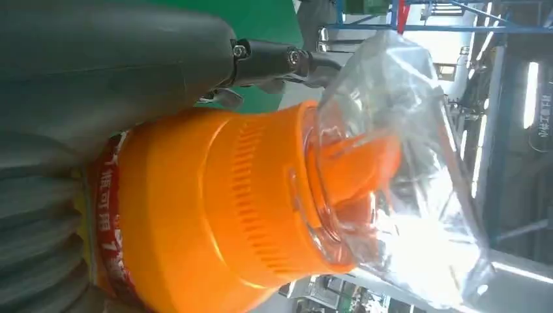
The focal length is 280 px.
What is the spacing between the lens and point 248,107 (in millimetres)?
605

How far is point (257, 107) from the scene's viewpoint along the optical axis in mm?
642
